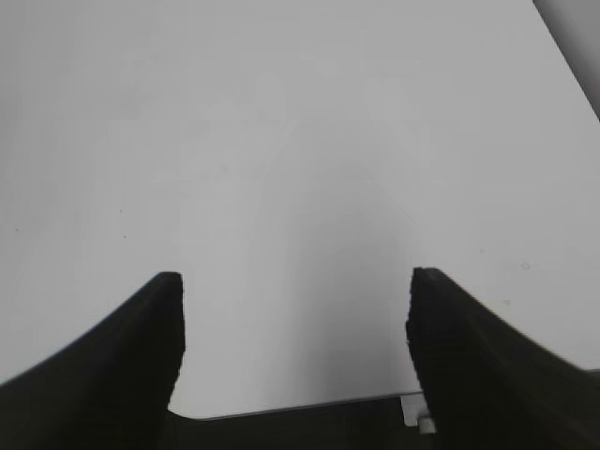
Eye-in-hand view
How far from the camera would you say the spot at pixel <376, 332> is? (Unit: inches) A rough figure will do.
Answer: 14
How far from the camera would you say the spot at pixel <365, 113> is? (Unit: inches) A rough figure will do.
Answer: 18
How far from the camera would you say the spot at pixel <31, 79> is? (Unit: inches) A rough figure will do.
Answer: 21
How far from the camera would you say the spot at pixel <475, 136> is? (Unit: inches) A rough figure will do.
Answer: 18
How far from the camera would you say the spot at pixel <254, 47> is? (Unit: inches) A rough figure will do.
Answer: 21
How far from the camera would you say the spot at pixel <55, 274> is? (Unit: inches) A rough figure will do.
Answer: 16
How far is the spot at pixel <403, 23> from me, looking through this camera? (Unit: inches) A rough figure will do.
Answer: 21
